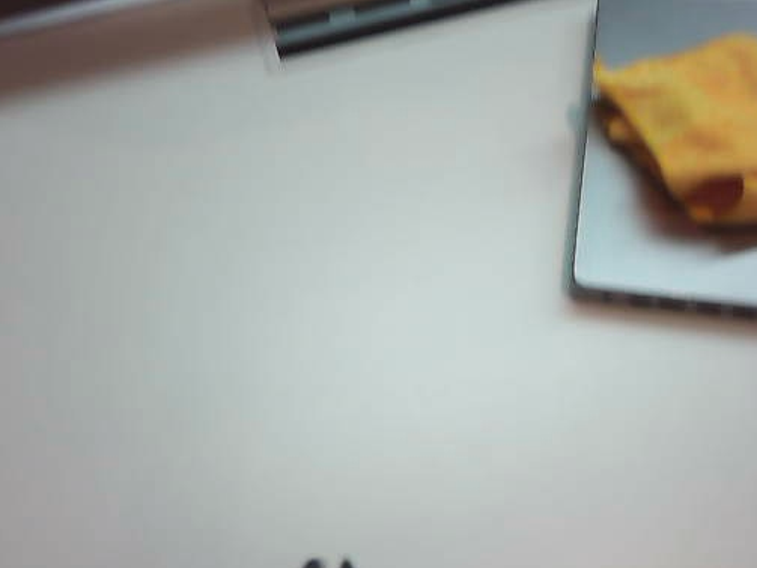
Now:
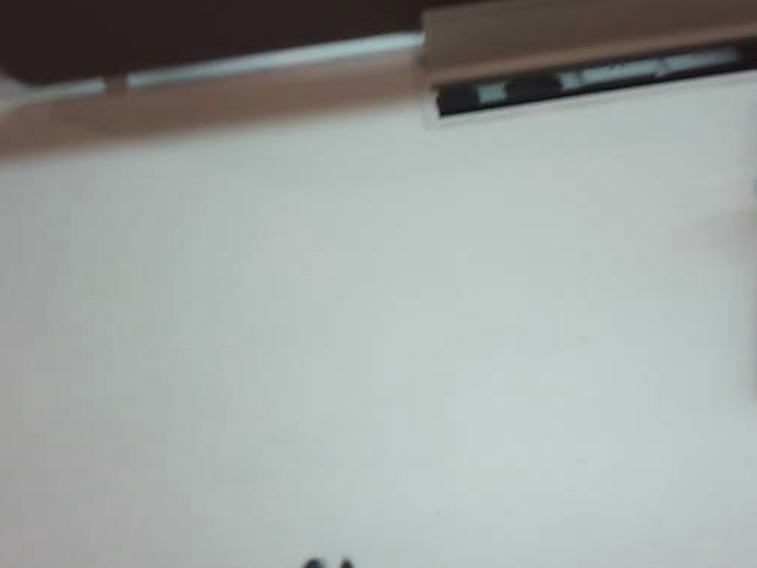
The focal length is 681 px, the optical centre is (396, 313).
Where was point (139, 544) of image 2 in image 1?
[47, 518]
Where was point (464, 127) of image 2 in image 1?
[306, 69]
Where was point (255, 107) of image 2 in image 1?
[92, 60]
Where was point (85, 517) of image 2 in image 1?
out of view
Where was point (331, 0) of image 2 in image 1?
out of view
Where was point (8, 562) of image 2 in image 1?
out of view
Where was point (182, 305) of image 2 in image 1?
[50, 286]
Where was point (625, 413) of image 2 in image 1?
[456, 344]
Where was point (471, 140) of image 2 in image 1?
[314, 84]
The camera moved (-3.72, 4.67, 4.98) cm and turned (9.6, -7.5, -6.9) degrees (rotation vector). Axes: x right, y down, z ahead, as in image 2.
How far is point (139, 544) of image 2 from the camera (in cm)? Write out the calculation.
In image 1: (47, 518)
Lens distortion: small
With the camera's turn undone = (47, 518) rotated by (-9.6, 7.5, 6.9) degrees = (108, 594)
Shift in y = 594 − 544 = 50 px
Pixels from centre = 594 − 313 = 281 px
Depth = (focal length × move down − pixels from centre × move ahead) / shift = (681 × 4.67 − 281 × 4.98) / 50 = (3180.27 − 1399.38) / 50 = 1780.89 / 50 = 35.6 cm
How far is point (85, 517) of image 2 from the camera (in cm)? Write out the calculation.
In image 1: out of view, so can't triangulate
Depth by eye ≈ 37.2 cm
